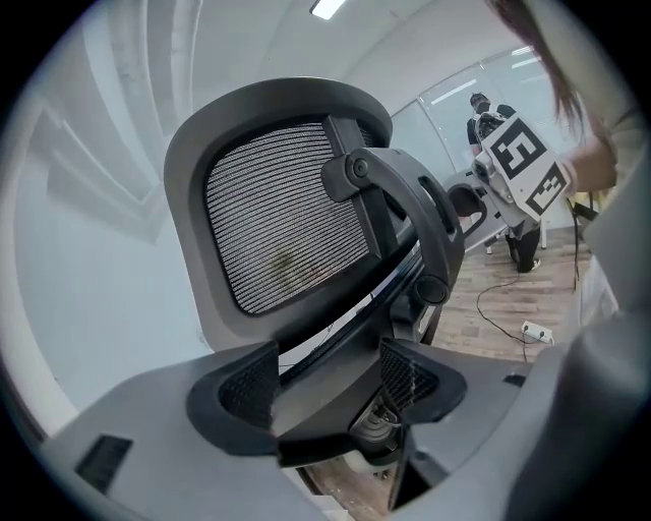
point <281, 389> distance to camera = 7.2cm
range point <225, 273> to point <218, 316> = 2.8cm
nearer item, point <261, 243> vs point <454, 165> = Point <261, 243>
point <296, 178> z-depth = 10.2cm
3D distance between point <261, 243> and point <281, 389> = 9.1cm
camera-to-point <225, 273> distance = 8.5cm
